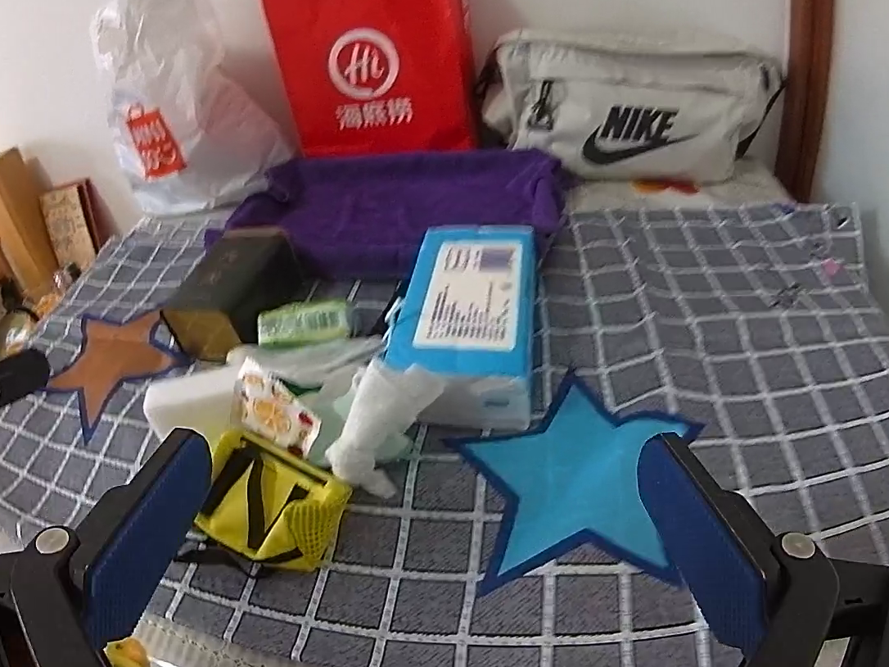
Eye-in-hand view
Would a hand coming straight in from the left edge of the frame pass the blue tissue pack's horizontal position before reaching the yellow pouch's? no
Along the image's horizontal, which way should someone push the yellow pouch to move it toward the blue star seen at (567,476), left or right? right
